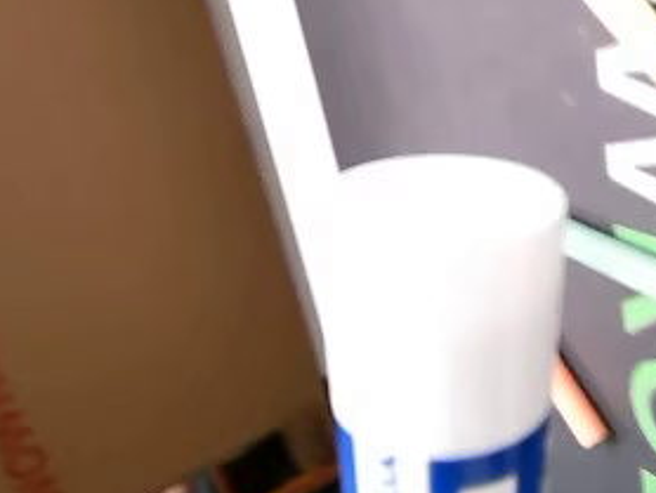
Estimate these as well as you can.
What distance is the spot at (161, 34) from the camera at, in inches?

about 20.0 in

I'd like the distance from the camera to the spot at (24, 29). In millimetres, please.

about 478 mm

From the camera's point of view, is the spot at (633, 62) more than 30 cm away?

no

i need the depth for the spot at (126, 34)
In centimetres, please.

about 50.1 cm

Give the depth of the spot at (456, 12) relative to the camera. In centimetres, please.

about 24.0 cm

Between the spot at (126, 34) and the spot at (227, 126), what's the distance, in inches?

about 3.1 in

